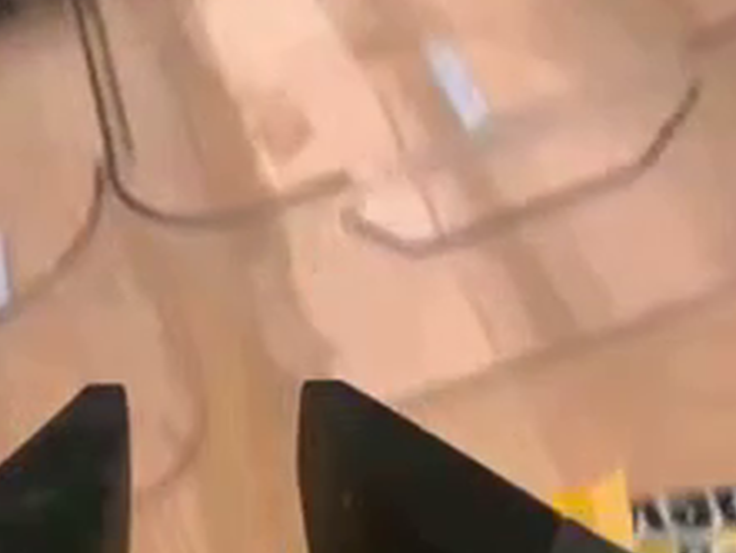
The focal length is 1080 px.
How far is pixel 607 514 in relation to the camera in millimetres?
248

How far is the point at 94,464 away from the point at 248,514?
8.83 inches

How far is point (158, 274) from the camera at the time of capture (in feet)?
1.18

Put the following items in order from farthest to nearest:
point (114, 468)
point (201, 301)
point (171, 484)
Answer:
point (201, 301)
point (171, 484)
point (114, 468)

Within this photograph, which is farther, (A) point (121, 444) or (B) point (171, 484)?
(B) point (171, 484)

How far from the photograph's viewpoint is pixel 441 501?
8.1 centimetres

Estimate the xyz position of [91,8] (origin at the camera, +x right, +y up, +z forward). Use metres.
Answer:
(-0.122, 0.119, 0.459)

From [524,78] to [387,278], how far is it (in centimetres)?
8.8

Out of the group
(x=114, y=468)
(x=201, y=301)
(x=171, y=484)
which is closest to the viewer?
(x=114, y=468)

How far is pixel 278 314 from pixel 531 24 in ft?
0.45

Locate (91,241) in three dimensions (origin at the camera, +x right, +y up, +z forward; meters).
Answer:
(-0.099, 0.012, 0.374)

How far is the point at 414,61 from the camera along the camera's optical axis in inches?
15.45

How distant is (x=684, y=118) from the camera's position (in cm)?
35.0

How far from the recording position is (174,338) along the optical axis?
1.118 feet

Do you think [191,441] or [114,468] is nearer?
[114,468]

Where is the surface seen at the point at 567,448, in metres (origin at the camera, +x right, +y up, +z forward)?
(0.048, -0.043, 0.293)

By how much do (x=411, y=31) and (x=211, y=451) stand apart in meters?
0.18

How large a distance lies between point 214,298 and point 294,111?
0.08m

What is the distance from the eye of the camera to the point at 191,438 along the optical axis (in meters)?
0.32

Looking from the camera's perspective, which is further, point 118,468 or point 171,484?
point 171,484

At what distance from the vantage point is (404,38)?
0.40 m

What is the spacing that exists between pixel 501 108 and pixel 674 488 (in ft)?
0.46

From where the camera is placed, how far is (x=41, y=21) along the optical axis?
1.520 feet
